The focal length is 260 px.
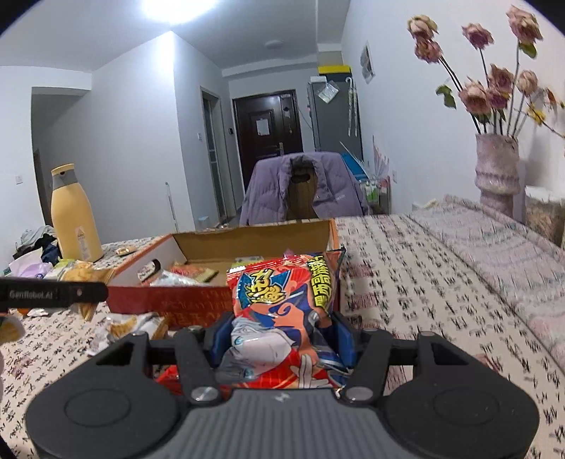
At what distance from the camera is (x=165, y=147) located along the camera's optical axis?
8.337 feet

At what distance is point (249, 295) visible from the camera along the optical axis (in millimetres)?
143

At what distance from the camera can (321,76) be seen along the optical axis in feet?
8.353

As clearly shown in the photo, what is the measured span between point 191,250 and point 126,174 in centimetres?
292.3

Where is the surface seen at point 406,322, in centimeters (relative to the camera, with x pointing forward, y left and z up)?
(27.4, -14.2, -7.8)

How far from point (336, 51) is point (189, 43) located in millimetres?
2034

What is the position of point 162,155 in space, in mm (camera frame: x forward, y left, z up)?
(2581, 1356, 1120)

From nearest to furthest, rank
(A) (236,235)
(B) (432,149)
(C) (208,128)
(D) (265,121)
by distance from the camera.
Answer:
1. (A) (236,235)
2. (B) (432,149)
3. (C) (208,128)
4. (D) (265,121)

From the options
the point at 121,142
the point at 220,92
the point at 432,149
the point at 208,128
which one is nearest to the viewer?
the point at 432,149

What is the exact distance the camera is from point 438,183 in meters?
1.068

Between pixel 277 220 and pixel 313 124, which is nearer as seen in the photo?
pixel 277 220

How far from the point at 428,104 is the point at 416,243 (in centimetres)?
96.3

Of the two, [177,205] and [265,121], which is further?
[265,121]

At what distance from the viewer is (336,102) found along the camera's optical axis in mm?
2629

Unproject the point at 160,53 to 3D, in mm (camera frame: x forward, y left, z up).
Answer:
(2099, 1412, 2319)

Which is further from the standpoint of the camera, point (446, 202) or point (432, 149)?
point (432, 149)

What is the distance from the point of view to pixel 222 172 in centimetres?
392.5

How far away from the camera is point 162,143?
2525 millimetres

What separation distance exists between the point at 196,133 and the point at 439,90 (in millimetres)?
3117

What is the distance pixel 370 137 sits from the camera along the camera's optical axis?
2306 mm

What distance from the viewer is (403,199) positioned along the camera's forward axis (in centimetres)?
163.7

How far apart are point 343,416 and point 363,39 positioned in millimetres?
2641

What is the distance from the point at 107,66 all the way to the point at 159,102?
1.166 meters
